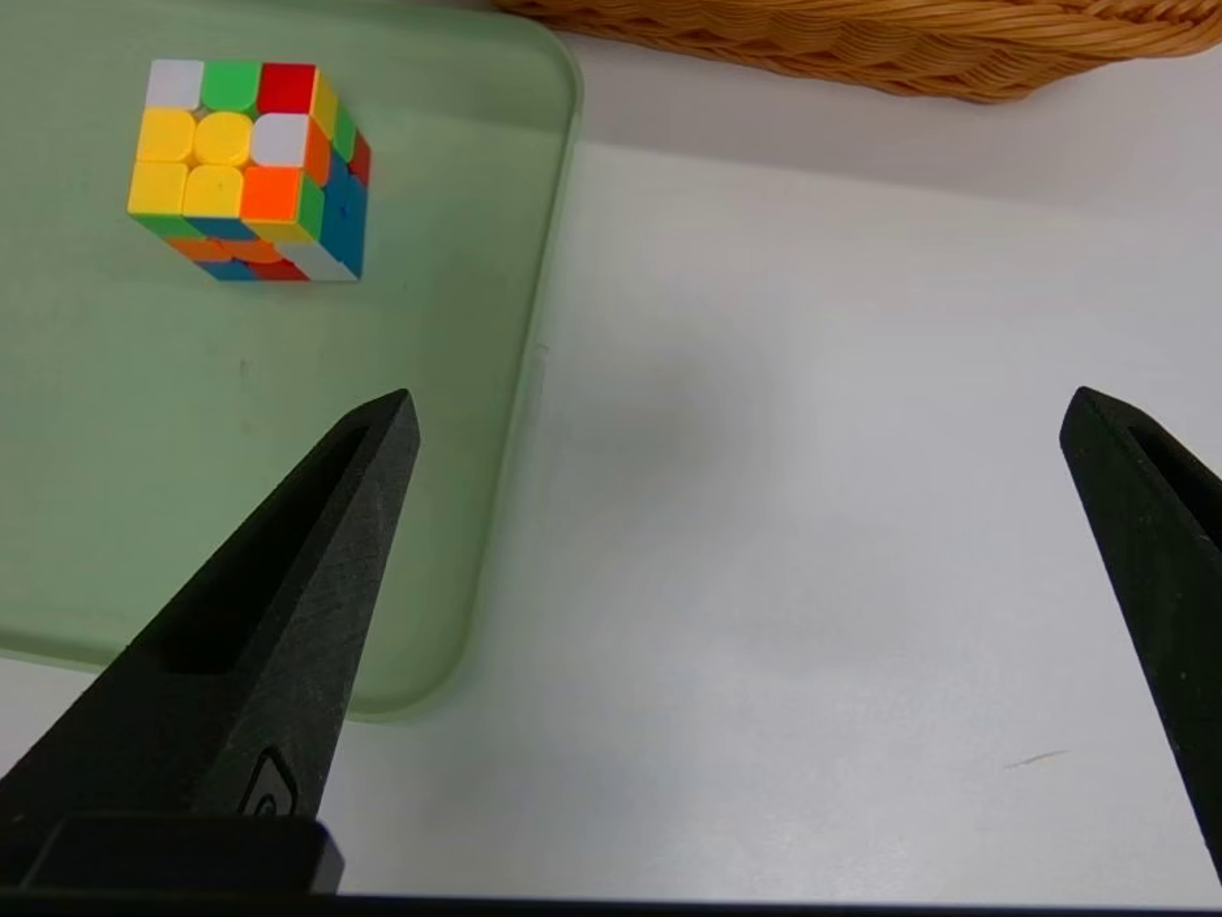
Question: Is the 18 centimetres opening of the gripper too small for the puzzle cube seen at (254,158)?
Answer: no

Question: If the green tray seen at (91,393) marks the destination, how far should the puzzle cube seen at (254,158) travel left/right, up/down and forward/back as the camera sees it?
Answer: 8.3 centimetres left; 7.2 centimetres down; 4.4 centimetres forward

